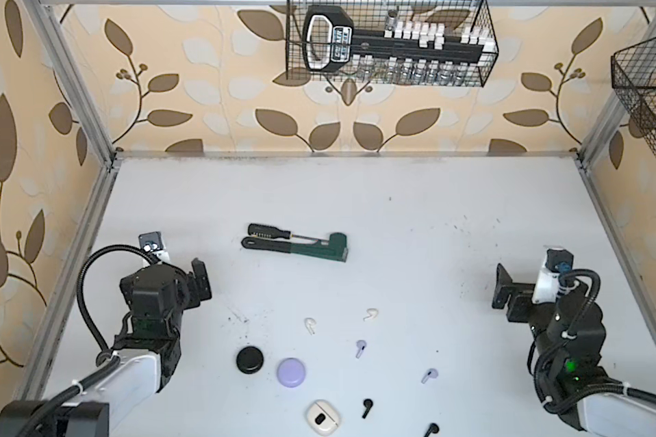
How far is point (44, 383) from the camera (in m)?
0.902
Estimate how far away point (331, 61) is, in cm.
88.4
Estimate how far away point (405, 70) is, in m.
0.886
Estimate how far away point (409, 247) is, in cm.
106.1
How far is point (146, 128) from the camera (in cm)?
121.2
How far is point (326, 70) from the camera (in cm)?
89.6
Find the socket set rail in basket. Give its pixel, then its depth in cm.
(403, 48), 84.6 cm
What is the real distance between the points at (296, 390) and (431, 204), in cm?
51.1
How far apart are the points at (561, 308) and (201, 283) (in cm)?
55.0
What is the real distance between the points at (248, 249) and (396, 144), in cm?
45.5
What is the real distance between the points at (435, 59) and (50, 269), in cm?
81.8
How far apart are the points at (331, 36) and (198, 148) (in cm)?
53.8
